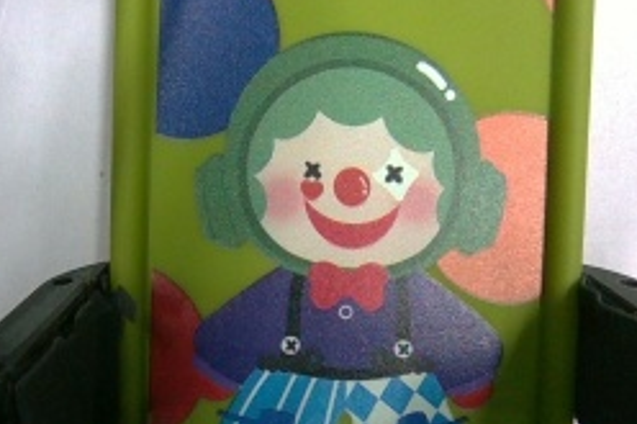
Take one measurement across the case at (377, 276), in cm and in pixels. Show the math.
Actual size ≈ 6.9 cm
Endpoints: (114, 271), (577, 280)
Apparent size = √((577 − 114)² + (280 − 271)²) = 463 px
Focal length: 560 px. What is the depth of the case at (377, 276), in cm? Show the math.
Distance = focal length × actual size / apparent size = 560 × 6.9 / 463 = 8.3 cm
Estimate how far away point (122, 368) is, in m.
0.084
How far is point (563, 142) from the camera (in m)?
0.081
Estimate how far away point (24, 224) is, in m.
0.101
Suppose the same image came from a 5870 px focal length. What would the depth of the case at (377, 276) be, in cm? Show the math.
Distance = focal length × actual size / apparent size = 5870 × 6.9 / 463 = 87.5 cm
